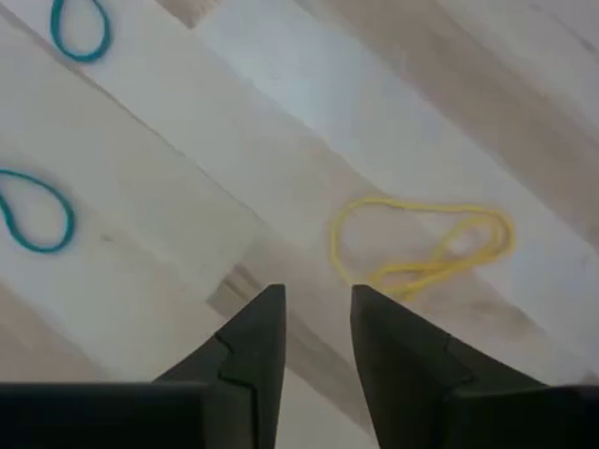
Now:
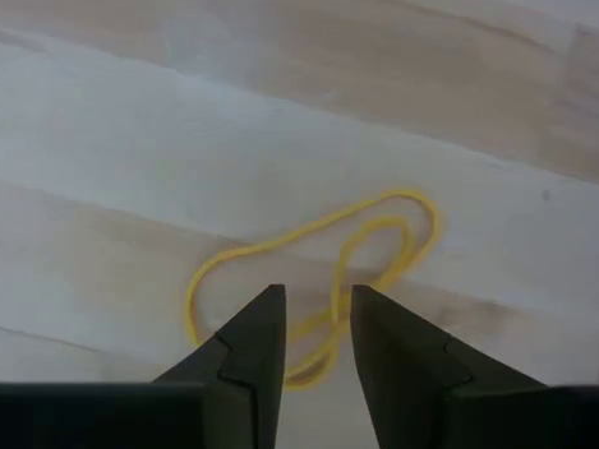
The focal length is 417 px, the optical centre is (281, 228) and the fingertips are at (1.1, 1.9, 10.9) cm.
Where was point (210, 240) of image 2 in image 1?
[368, 186]
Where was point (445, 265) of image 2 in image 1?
[504, 272]
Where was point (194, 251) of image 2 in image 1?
[353, 187]
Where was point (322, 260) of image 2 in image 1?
[431, 234]
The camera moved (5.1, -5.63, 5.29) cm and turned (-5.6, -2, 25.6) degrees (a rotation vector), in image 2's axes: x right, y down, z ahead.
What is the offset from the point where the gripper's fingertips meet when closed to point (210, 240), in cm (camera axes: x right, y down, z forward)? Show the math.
In image 1: (368, 186)
Lens distortion: small
With the camera's turn undone = (368, 186) rotated by (5.6, 2, -25.6) degrees = (348, 107)
Disparity in x = 348 - 210 = 138 px
Pixels from centre = 348 - 281 = 67 px
Depth = (focal length * move right - pixels from centre * move ahead) / disparity = (417 * 5.1 - 67 * 5.29) / 138 = (2126.7 - 354.43) / 138 = 1772.27 / 138 = 12.8 cm
Right of the camera = (x - centre x) * depth / focal length = (210 - 281) * 12.8 / 417 = -2.2 cm
Down from the camera = (y - centre y) * depth / focal length = (240 - 228) * 12.8 / 417 = 0.4 cm
From the fingertips = (right, down, depth) - fingertips = (-2.2, 0.4, 12.8) - (1.1, 1.9, 10.9) = (-3.3, -1.5, 1.9) cm
If I closed now, would that point be between the fingertips? no
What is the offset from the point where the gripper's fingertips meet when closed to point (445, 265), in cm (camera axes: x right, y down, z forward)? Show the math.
In image 1: (504, 272)
Lens distortion: small
With the camera's turn undone = (504, 272) rotated by (5.6, 2, -25.6) degrees = (512, 127)
Disparity in y = 127 - 265 = -138 px
Pixels from centre = 127 - 228 = -101 px
Depth = (focal length * move down - pixels from centre * move ahead) / disparity = (417 * (-5.63) - (-101) * 5.29) / (-138) = (-2347.71 - (-534.29)) / (-138) = -1813.42 / (-138) = 13.1 cm
Right of the camera = (x - centre x) * depth / focal length = (445 - 281) * 13.1 / 417 = 5.2 cm
Down from the camera = (y - centre y) * depth / focal length = (265 - 228) * 13.1 / 417 = 1.2 cm
From the fingertips = (right, down, depth) - fingertips = (5.2, 1.2, 13.1) - (1.1, 1.9, 10.9) = (4.1, -0.7, 2.2) cm
If I closed now, would that point be between the fingertips? no
